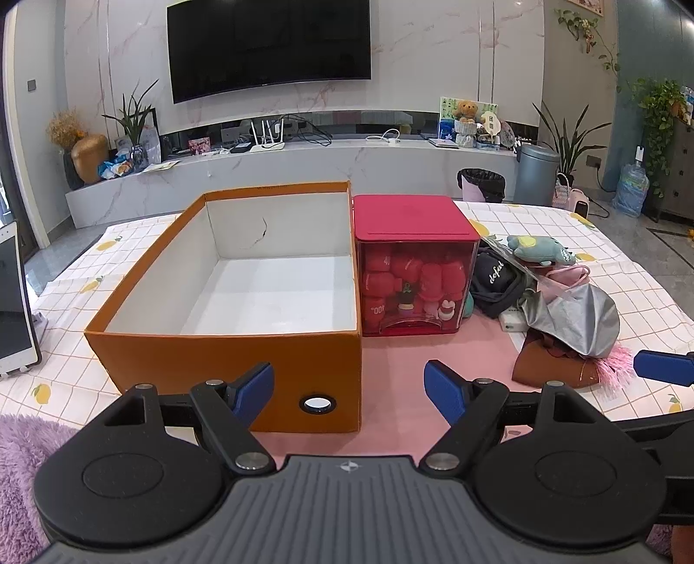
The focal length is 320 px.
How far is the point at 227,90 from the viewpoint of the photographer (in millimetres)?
1476

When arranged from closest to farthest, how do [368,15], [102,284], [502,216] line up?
[102,284]
[502,216]
[368,15]

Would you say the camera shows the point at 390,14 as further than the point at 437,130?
No

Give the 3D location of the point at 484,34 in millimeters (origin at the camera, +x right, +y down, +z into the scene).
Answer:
(809, -1509, 1328)

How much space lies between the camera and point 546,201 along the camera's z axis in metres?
1.519

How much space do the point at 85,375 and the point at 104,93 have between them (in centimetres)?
221.0

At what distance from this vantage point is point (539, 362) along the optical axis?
0.307 meters

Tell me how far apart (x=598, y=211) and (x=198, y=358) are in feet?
8.041

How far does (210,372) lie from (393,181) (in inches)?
64.45

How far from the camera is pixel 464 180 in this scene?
1.422 metres

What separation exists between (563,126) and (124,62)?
284.9 cm

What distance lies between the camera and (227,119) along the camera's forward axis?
165.7 centimetres

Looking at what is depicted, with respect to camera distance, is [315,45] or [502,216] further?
[315,45]

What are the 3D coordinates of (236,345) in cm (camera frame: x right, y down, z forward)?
(-7.2, 3.6, 20.1)

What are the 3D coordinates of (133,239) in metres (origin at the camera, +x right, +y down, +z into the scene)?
(-0.457, -0.110, 0.578)

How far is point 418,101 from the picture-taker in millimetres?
1625

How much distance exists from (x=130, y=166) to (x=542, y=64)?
8.869 feet

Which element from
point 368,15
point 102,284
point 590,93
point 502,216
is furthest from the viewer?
point 590,93

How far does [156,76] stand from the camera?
139.6 cm

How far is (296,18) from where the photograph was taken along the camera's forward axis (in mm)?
1238

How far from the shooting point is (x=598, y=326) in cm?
29.2

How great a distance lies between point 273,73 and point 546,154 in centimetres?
152.3
